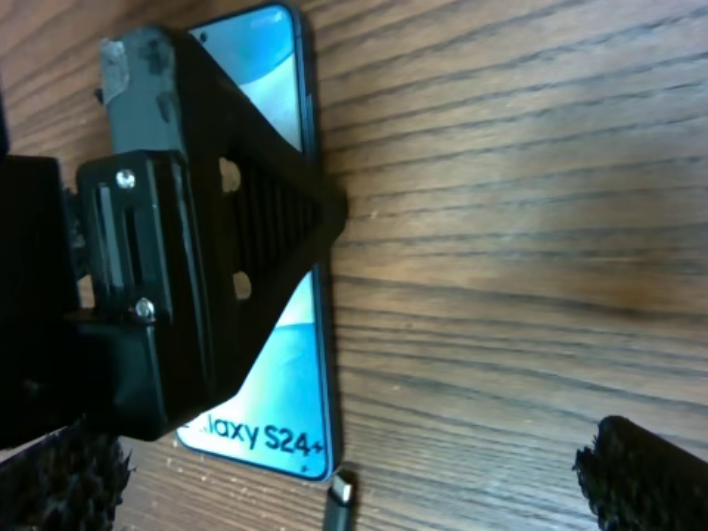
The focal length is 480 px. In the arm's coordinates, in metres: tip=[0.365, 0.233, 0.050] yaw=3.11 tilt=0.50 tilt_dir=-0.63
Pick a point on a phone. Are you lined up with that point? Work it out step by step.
Phone: at (272, 428)
Spot straight below the gripper: (444, 349)
Gap right in the image ~ -0.063 m
Gap up in the image ~ -0.037 m
Image right, in the arm's axes = (cos(yaw), sin(yaw)) = (cos(3.11), sin(3.11)) = (-1.000, 0.032)
Image up, in the arm's axes = (-sin(yaw), cos(yaw)) = (-0.032, -1.000)
Move = gap right * image right + gap up * image up = -0.063 * (-1.000, 0.032) + (-0.037) * (-0.032, -1.000) = (0.064, 0.035) m
Target = tip + move = (0.365, 0.233) + (0.064, 0.035) = (0.429, 0.268) m
Distance to move = sqrt(0.064**2 + 0.035**2) = 0.073 m
Lined up (within 0.02 m)? 0.073 >= 0.02, so no
